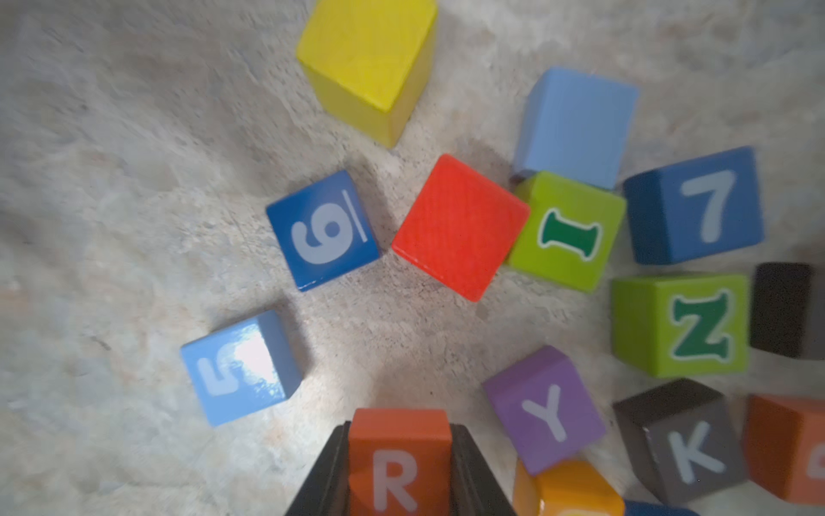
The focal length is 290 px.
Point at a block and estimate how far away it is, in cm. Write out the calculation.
Position in the image: (694, 212)
Opposite edges: (684, 161), (706, 255)
Apparent size = sqrt((706 - 684)**2 + (255 - 161)**2) = 97 px
True size ~ 2.9 cm
Distance = focal length * true size / apparent size = 290 * 2.9 / 97 = 8.7 cm
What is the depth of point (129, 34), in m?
0.110
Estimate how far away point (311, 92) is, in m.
0.109
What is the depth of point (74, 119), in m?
0.113
